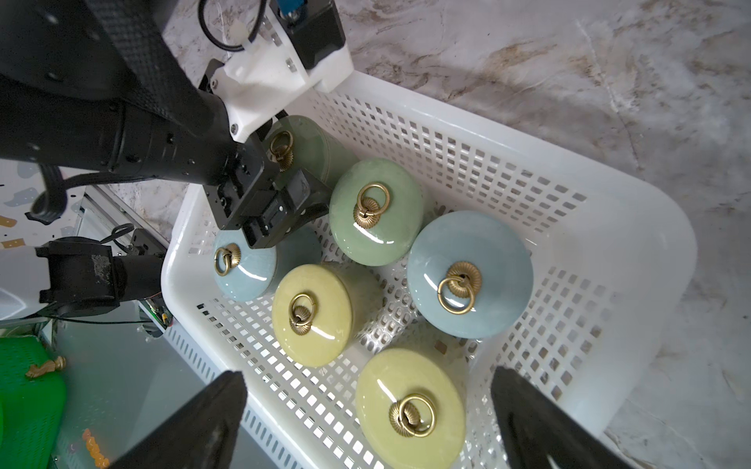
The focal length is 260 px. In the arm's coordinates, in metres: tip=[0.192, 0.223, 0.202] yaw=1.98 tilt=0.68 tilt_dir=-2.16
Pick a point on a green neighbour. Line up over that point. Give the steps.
Green neighbour: pixel (375, 211)
Where the gripper would land: (426, 324)
Gap right in the picture ~ -0.033 m
Gap up in the picture ~ 0.074 m
Picture right, in the arm's axes = (cos(yaw), sin(yaw)) = (cos(1.98), sin(1.98)) = (-0.398, 0.917)
Picture up, in the arm's axes = (-sin(yaw), cos(yaw)) = (-0.917, -0.398)
Move = gap right * picture right + gap up * picture up = -0.033 * (-0.398, 0.917) + 0.074 * (-0.917, -0.398) = (-0.055, -0.060) m
Goal = tip + move = (0.192, 0.223) + (-0.055, -0.060) = (0.137, 0.163) m
Length of the move = sqrt((-0.055)**2 + (-0.060)**2) = 0.081 m
Lined up already (within 0.02 m)? 0.081 >= 0.02, so no
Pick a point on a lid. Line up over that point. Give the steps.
Lid: pixel (313, 145)
Where the gripper would land: (426, 324)
Gap right in the picture ~ -0.092 m
Gap up in the picture ~ 0.130 m
Picture right, in the arm's axes = (cos(yaw), sin(yaw)) = (cos(1.98), sin(1.98)) = (-0.398, 0.917)
Picture up, in the arm's axes = (-sin(yaw), cos(yaw)) = (-0.917, -0.398)
Move = gap right * picture right + gap up * picture up = -0.092 * (-0.398, 0.917) + 0.130 * (-0.917, -0.398) = (-0.083, -0.136) m
Goal = tip + move = (0.192, 0.223) + (-0.083, -0.136) = (0.109, 0.087) m
Length of the move = sqrt((-0.083)**2 + (-0.136)**2) = 0.159 m
Lined up already (within 0.02 m)? 0.159 >= 0.02, so no
